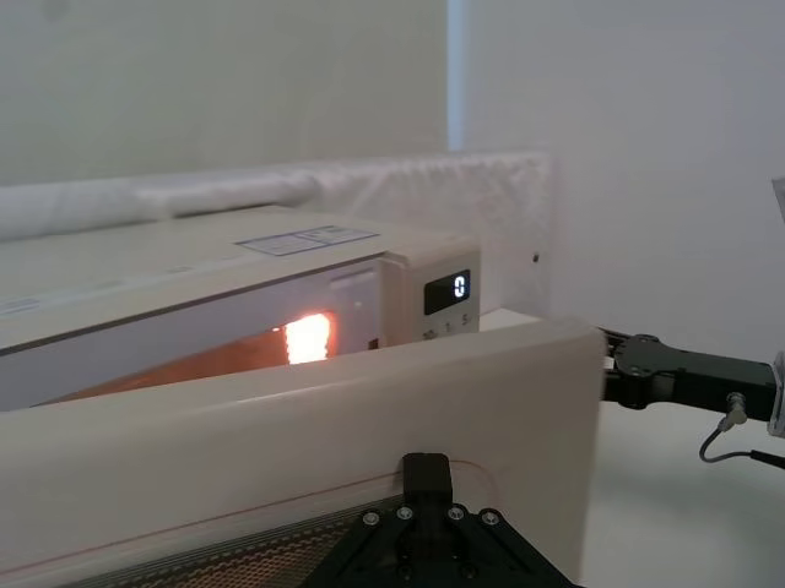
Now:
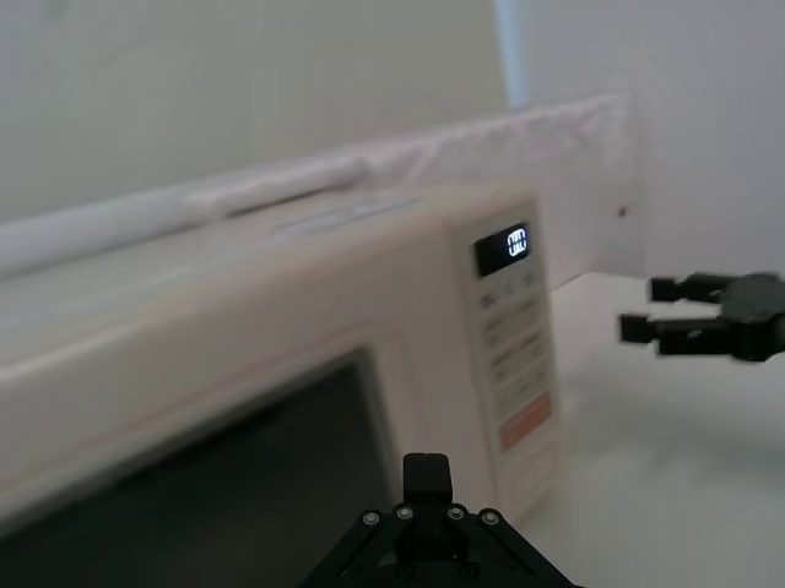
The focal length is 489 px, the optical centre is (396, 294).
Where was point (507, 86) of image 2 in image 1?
[449, 127]
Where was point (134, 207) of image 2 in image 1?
[80, 195]
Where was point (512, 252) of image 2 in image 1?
[454, 295]
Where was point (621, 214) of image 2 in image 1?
[534, 260]
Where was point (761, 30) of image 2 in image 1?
[661, 124]
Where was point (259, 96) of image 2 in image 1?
[217, 99]
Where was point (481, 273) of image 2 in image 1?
[428, 311]
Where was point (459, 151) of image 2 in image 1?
[403, 184]
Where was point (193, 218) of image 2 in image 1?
[141, 215]
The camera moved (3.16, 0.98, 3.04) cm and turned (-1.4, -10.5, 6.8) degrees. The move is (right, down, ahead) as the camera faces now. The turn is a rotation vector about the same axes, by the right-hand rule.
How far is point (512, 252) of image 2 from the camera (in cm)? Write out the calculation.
Match in image 1: (454, 295)
Lens distortion: small
Corrected for the turn = (454, 295) rotated by (1.4, 10.5, -6.8) degrees = (547, 270)
Parallax in x = 547 − 512 = 35 px
Pixels from centre = 547 − 396 = 151 px
Depth = (focal length × move right − pixels from centre × move ahead) ÷ parallax = (489 × 3.16 − 151 × 3.04) ÷ 35 = (1545.24 − 459.04) ÷ 35 = 1086.2 ÷ 35 = 31.0 cm
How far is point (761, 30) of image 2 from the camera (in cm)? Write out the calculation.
Match in image 1: (661, 124)
Lens distortion: small
Corrected for the turn = (661, 124) rotated by (1.4, 10.5, -6.8) degrees = (767, 48)
Parallax in y = 48 − 30 = 18 px
Pixels from centre = 48 − 294 = -246 px
Depth = (focal length × move down − pixels from centre × move ahead) ÷ parallax = (489 × 0.98 − (-246) × 3.04) ÷ 18 = (479.22 − (-747.84)) ÷ 18 = 1227.06 ÷ 18 = 68.2 cm
